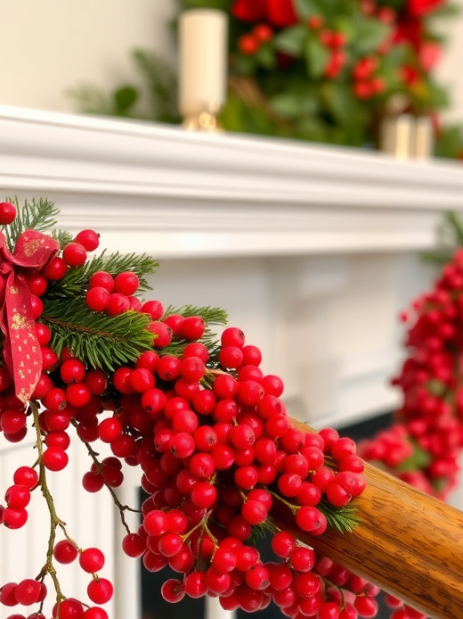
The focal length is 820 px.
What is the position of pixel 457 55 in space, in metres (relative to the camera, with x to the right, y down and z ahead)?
(0.48, -0.54, 1.78)

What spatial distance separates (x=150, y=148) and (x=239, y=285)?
47 centimetres

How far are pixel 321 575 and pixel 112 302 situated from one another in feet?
0.72

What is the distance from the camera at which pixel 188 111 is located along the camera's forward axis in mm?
1095

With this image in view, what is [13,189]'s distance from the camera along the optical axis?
67cm

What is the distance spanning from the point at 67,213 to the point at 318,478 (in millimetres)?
380

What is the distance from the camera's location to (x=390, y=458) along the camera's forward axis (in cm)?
104

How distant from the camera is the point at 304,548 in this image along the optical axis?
48 centimetres

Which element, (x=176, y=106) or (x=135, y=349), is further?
(x=176, y=106)

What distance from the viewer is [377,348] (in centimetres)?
152

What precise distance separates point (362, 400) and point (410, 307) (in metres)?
0.22

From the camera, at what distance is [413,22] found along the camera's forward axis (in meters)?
1.53

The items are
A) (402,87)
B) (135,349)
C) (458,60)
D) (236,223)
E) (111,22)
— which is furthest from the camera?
(458,60)

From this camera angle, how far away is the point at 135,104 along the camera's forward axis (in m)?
1.17

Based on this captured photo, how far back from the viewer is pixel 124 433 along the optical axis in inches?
20.0

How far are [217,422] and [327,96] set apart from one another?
0.92 meters

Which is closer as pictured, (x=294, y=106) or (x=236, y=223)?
(x=236, y=223)

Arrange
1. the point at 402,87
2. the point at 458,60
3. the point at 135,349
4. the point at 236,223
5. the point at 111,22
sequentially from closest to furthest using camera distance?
the point at 135,349 → the point at 236,223 → the point at 111,22 → the point at 402,87 → the point at 458,60

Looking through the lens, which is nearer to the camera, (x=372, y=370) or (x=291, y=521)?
(x=291, y=521)

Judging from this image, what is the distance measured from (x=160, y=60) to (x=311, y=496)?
0.88 meters

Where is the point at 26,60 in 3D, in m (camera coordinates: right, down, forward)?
(-0.25, -0.31, 1.01)

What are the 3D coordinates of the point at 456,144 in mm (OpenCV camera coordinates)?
(452, -333, 1686)

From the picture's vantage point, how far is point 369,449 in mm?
1053
